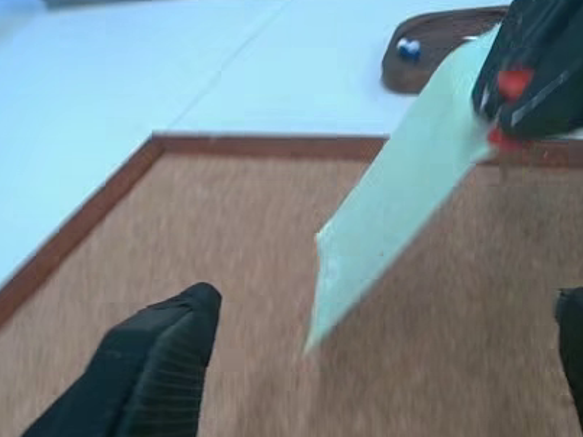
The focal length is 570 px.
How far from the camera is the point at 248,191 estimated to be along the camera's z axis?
262mm

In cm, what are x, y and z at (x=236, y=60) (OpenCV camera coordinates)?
(-3.9, -11.4, 42.5)

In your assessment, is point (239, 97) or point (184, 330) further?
point (239, 97)

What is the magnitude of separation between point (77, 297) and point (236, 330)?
7.5cm

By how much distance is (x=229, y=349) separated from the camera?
0.189 meters

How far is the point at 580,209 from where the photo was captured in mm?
201

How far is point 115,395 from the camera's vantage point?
0.218 ft

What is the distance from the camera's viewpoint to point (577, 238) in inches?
7.50

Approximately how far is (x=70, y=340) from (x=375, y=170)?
13.0 cm

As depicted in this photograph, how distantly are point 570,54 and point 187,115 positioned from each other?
0.991 ft

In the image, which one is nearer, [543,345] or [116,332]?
[116,332]

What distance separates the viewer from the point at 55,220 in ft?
0.986

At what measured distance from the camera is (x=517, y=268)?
0.187 m

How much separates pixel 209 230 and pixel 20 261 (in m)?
0.099

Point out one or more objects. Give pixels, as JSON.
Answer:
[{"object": "green note", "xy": [402, 185]}]

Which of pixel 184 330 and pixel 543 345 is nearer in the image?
pixel 184 330

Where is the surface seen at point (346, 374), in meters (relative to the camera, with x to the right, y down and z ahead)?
(0.017, 0.047, 0.170)

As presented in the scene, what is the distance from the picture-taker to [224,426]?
165 mm
